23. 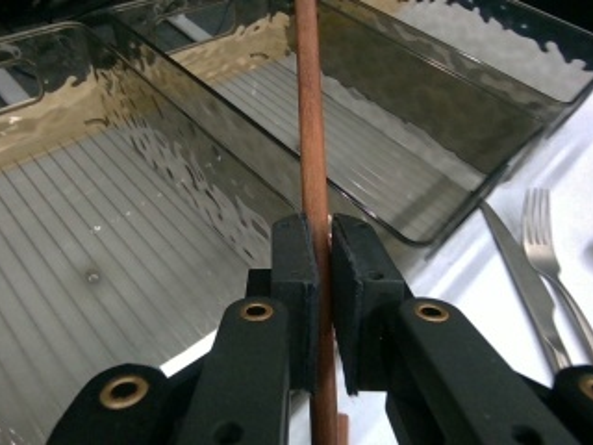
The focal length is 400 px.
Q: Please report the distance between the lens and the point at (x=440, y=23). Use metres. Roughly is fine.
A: 0.44
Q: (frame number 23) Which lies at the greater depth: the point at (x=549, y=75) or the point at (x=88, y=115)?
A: point at (x=549, y=75)
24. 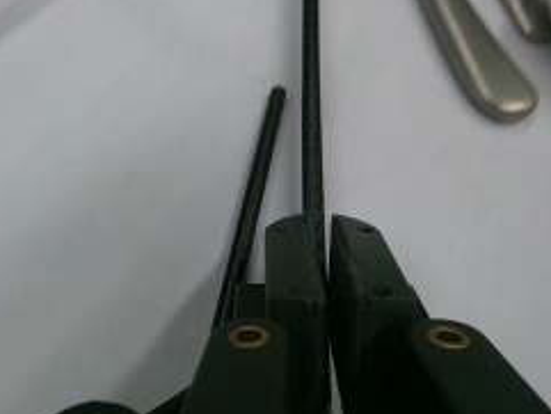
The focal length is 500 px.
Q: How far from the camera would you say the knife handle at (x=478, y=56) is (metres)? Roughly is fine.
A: 0.15
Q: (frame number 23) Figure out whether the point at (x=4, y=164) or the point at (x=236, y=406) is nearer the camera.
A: point at (x=236, y=406)
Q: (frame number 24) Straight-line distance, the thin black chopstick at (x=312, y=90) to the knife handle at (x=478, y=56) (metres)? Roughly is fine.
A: 0.05
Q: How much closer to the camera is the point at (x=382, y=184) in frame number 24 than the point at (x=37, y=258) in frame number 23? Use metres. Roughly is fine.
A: 0.09
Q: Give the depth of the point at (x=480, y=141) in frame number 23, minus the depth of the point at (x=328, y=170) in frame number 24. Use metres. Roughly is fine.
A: 0.18
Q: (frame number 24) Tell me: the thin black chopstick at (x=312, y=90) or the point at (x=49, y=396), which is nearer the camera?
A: point at (x=49, y=396)
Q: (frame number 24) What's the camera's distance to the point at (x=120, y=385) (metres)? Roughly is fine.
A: 0.11
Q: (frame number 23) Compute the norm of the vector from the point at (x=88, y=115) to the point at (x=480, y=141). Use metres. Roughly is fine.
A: 0.30
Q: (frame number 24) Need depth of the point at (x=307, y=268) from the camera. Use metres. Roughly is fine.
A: 0.08
